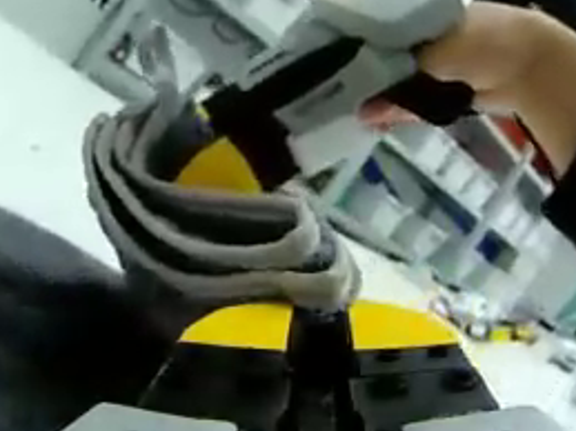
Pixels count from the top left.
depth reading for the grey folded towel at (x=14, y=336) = 17 centimeters
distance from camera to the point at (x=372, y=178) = 345 centimeters
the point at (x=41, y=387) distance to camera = 16 centimeters
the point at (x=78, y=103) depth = 70 centimeters
